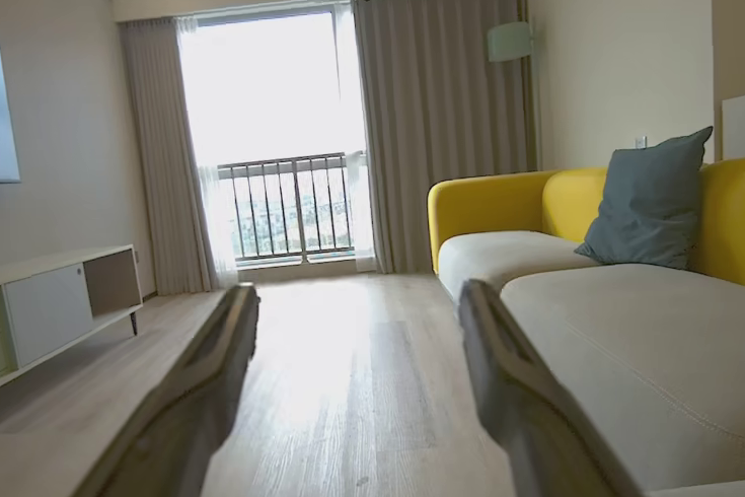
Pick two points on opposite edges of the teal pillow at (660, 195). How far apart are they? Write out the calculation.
Real size ≈ 30.5 cm
Endpoints: (604, 188), (702, 201)
Size in pixels = √((702 - 604)² + (201 - 188)²) = 99 px
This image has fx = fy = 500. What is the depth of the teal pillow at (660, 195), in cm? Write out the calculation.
Distance from the camera = focal length × real size / size in pixels = 500 × 30.5 / 99 = 154.0 cm
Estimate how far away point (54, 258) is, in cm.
212.0
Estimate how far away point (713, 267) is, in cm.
129.7
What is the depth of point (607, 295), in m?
1.187
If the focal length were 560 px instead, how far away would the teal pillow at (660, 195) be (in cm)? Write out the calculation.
Distance from the camera = focal length × real size / size in pixels = 560 × 30.5 / 99 = 172.5 cm
